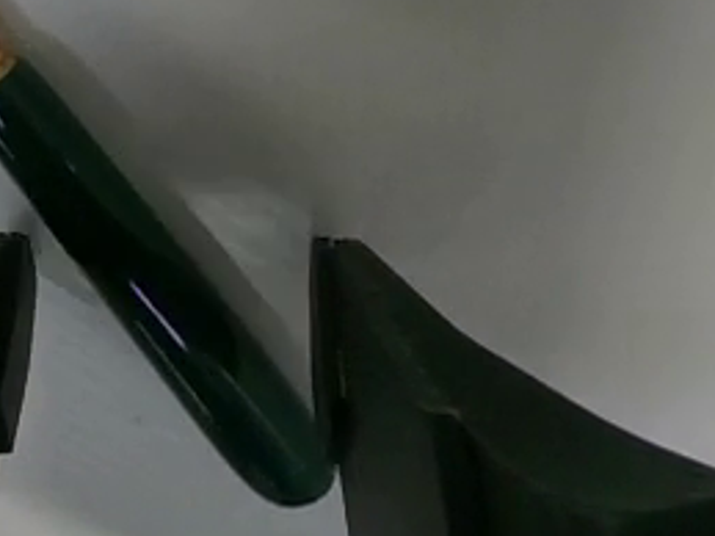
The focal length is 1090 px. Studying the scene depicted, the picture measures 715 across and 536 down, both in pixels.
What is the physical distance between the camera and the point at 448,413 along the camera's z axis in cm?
8.9

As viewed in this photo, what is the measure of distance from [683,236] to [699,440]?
0.129ft

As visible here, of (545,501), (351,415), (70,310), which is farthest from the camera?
(70,310)

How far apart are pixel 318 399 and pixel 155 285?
0.030 meters

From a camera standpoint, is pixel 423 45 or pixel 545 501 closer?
pixel 545 501

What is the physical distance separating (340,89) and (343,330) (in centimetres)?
3.1

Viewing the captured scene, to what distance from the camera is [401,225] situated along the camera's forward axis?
0.498 feet

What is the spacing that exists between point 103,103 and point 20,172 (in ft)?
0.046

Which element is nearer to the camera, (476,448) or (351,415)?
(476,448)

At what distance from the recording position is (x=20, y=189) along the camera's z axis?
13.8 cm

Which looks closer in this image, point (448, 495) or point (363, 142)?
point (448, 495)

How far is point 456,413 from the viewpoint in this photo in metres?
0.090

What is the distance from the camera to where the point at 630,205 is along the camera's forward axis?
0.152m

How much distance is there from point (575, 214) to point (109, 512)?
0.091m

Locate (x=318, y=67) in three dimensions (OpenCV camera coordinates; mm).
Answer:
(-5, -25, 137)

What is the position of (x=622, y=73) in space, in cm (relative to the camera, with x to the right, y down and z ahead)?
(3.3, -2.5, 14.0)

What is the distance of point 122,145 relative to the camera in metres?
0.142

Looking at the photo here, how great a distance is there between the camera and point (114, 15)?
0.131 meters

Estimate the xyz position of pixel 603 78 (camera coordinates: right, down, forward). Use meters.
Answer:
(0.031, -0.024, 0.140)

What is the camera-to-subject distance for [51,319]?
158 mm

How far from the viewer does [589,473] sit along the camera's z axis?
78 mm

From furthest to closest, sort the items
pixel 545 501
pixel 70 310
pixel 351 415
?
pixel 70 310, pixel 351 415, pixel 545 501
